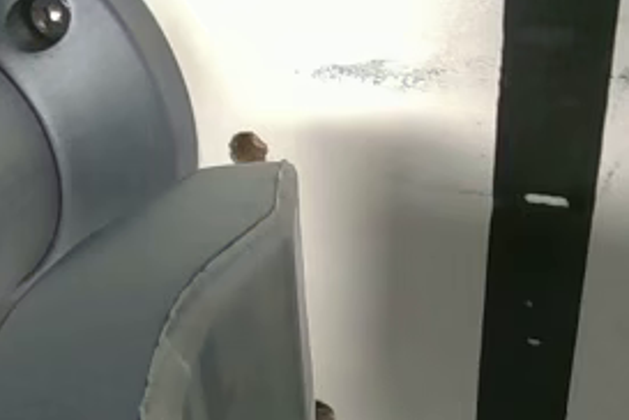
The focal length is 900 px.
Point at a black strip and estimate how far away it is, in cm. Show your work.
Pixel: (561, 93)
Opposite edges: (498, 87), (606, 100)
Apparent span = √((606 - 498)² + (100 - 87)²) = 109 px
Actual span ≈ 2.0 cm
Depth = focal length · actual span / apparent span = 900 · 2.0 / 109 = 16.5 cm
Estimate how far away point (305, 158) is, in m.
0.19
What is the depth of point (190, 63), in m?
0.19
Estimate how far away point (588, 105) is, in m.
0.17
